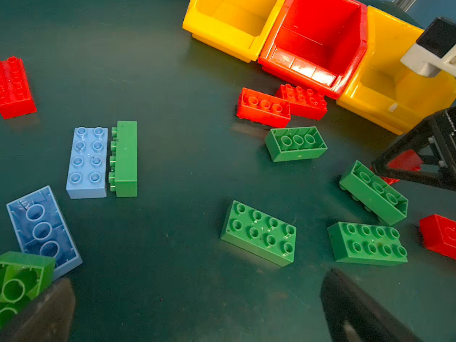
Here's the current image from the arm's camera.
Question: Which way should the camera pan to bring the blue brick @ 40,226 to the middle of the frame: right or left?
Answer: left

Question: Which side of the green brick @ 254,231, right or left, should a spoon go if it must sit between the green brick @ 254,231 and the blue brick @ 40,226 in the picture?
Answer: left

